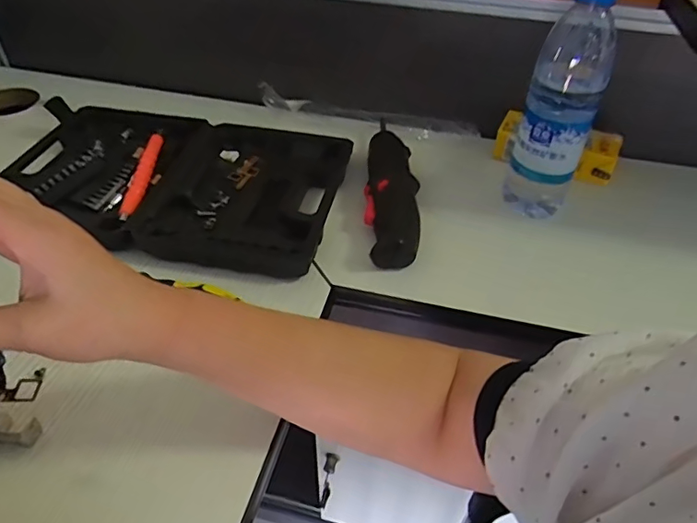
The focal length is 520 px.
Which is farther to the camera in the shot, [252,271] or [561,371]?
[252,271]

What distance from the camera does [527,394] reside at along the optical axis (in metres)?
0.293

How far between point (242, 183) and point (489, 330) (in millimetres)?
296

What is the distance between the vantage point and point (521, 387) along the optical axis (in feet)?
0.999

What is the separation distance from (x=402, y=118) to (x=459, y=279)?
243 millimetres

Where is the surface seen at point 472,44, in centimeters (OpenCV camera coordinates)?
(14.4, -25.2, 59.7)

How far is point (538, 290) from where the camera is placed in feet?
1.661

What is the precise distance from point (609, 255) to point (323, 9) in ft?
1.358

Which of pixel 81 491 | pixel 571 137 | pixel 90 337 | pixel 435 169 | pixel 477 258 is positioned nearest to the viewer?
pixel 90 337

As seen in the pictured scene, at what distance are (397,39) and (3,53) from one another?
23.10 inches

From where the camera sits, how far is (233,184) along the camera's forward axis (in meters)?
0.552

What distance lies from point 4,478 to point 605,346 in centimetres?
37.9

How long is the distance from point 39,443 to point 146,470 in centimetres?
7.6

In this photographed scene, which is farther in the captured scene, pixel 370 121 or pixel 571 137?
pixel 370 121

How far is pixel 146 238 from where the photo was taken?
46.4cm

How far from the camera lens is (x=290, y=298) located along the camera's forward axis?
0.461 m

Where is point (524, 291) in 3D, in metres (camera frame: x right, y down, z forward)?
(0.173, 0.030, 0.507)

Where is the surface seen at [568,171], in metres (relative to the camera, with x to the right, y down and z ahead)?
(0.210, -0.086, 0.490)

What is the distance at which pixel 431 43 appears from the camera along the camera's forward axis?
1.985 ft

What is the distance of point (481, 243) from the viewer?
508 millimetres

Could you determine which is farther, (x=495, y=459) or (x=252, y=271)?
(x=252, y=271)

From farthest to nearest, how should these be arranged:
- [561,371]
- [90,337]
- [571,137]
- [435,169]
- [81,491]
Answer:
[435,169]
[571,137]
[81,491]
[561,371]
[90,337]

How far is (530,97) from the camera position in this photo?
46.3 cm
